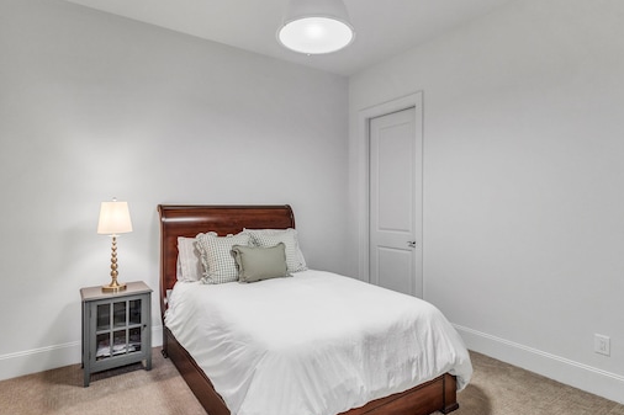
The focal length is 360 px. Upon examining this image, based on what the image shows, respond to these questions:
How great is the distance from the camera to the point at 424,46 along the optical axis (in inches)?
141

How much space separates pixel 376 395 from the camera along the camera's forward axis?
5.94ft

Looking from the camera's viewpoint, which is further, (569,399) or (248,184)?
(248,184)

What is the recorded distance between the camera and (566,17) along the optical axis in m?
2.62

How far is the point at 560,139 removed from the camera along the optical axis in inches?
104

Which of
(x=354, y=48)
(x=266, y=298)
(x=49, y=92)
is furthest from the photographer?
(x=354, y=48)

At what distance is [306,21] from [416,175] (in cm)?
205

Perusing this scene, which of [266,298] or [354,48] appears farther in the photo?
[354,48]

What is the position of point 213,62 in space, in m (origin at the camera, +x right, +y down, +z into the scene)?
(-0.95, -1.40, 3.54)

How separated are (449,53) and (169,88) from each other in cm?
255

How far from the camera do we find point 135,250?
307 cm

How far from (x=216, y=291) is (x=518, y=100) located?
272cm

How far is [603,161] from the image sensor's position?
243 centimetres

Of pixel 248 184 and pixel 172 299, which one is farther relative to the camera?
pixel 248 184

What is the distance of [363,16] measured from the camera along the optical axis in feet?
10.2

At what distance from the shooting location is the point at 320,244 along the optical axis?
14.0 ft

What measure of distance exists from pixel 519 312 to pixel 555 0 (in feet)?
7.56

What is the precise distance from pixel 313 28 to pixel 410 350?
190cm

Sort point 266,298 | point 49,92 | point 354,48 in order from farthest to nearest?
point 354,48 > point 49,92 > point 266,298

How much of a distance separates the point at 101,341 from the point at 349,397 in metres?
1.94

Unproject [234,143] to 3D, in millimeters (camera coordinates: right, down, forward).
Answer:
(-776, -638, 3647)

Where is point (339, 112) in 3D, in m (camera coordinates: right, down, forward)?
(0.33, -1.15, 4.47)

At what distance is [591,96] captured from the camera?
250cm
